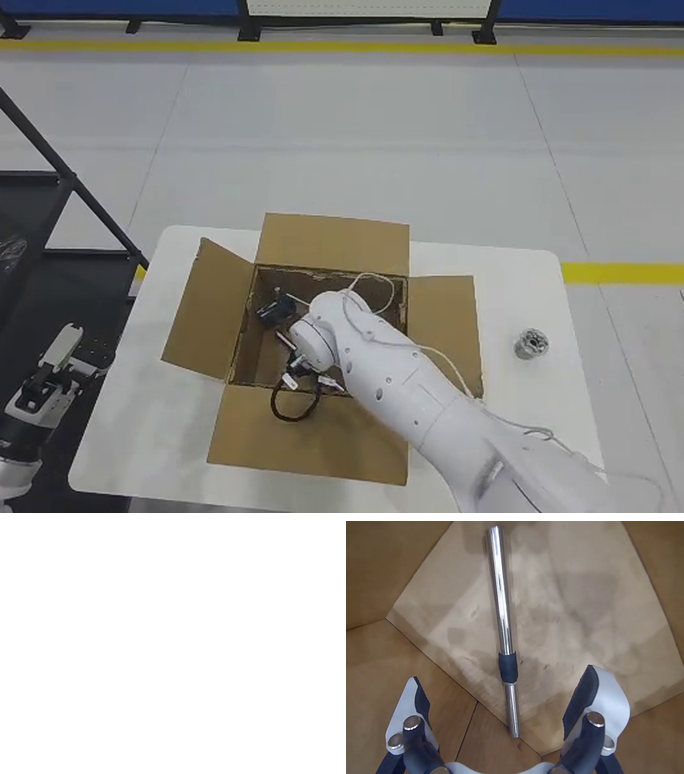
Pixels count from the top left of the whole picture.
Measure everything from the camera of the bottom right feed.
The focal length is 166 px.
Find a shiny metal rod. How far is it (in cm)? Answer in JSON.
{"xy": [498, 593], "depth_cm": 14.6}
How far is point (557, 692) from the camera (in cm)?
20.2
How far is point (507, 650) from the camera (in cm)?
16.9
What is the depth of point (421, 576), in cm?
15.5
